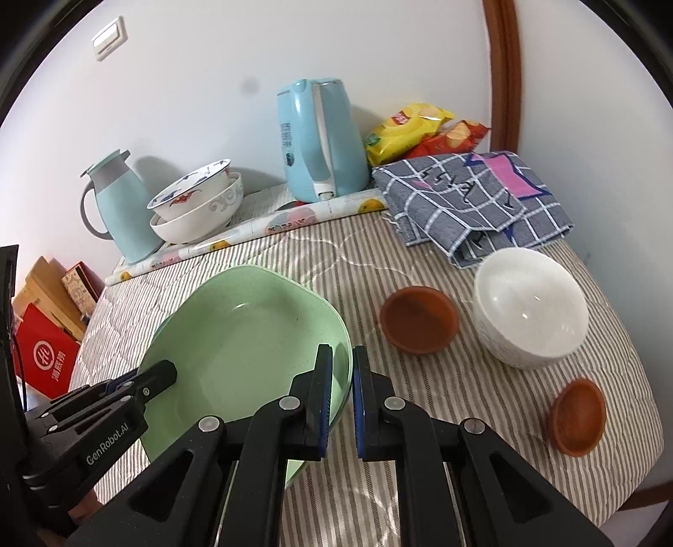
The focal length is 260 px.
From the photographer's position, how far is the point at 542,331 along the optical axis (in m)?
0.211

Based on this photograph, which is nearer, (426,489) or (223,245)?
(426,489)

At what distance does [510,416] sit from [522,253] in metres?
0.160

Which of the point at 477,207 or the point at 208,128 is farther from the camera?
the point at 208,128

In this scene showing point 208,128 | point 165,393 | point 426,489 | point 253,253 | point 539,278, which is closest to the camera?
point 426,489

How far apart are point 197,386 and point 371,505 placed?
161 mm

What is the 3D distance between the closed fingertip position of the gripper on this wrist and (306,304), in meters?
0.042

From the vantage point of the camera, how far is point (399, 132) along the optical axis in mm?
394

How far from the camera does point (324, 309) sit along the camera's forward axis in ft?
0.464

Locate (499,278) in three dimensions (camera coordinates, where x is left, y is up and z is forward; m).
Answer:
(-0.156, 0.008, 0.223)

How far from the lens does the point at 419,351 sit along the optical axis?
0.675 feet

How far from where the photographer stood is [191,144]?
16.59 inches

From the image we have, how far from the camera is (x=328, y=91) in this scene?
30.1 cm

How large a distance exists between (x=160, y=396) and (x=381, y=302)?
0.755 feet

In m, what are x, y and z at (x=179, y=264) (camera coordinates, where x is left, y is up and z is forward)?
(0.291, 0.040, 0.399)

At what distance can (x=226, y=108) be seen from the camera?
388 mm

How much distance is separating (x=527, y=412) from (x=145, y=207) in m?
0.681

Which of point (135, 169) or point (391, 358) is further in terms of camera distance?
point (135, 169)

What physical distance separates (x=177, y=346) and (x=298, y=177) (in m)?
0.324

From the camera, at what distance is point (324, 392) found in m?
0.087

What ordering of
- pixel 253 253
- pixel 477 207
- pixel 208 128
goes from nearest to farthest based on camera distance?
pixel 477 207, pixel 253 253, pixel 208 128

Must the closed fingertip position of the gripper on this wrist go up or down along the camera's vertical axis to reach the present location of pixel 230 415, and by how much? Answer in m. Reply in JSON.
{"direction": "down", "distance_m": 0.045}

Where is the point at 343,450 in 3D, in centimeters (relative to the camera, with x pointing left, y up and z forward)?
(-0.1, -13.6, 18.5)

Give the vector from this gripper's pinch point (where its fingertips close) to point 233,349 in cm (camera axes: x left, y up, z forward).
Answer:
(7.7, -0.7, 3.7)

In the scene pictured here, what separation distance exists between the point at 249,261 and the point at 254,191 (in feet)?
0.824

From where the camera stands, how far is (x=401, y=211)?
327 mm

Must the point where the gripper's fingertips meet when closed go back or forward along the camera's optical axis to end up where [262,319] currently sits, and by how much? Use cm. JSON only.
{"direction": "forward", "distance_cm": 4.4}
